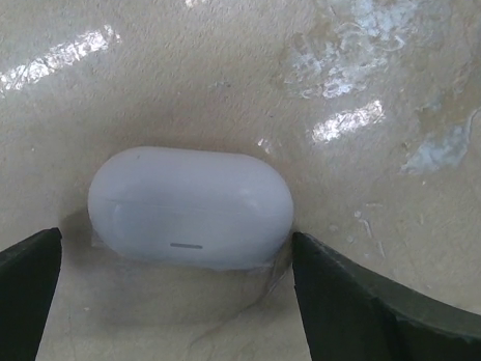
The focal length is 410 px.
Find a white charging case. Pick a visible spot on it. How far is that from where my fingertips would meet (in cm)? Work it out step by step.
Where the fingertips would meet: pixel (174, 237), depth ≈ 14.8 cm
White charging case: pixel (205, 209), depth ≈ 12.7 cm
Ahead = object depth - fingertip depth = 12.7 - 14.8 = -2.1 cm
Right of the fingertips ≈ 1.1 cm
Down from the fingertips ≈ -1.2 cm
Straight-line distance = sqrt(ahead^2 + right^2 + down^2) = sqrt((-2.1)^2 + 1.1^2 + (-1.2)^2) = 2.7 cm
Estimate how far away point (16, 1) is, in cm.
13.1
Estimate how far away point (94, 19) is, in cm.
13.2
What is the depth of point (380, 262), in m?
0.154
